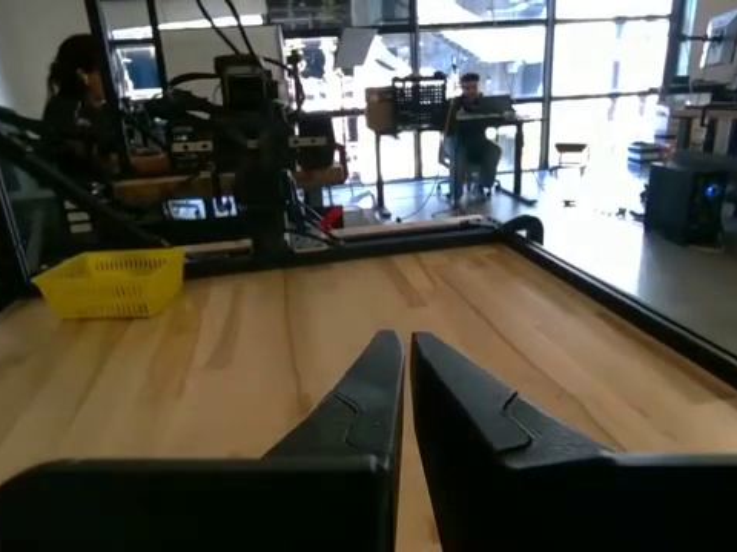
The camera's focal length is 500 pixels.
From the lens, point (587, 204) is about 153.8 in away.
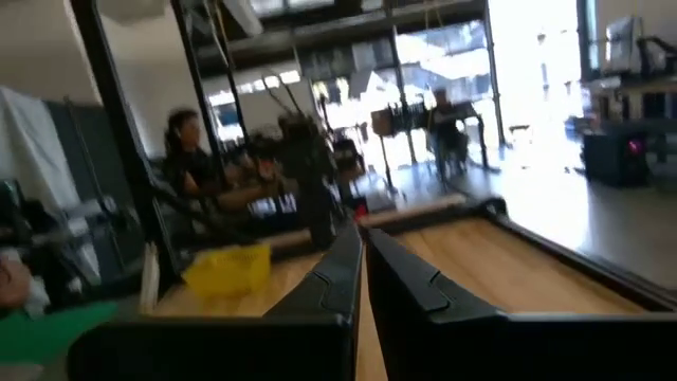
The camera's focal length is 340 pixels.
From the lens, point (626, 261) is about 74.2 in away.
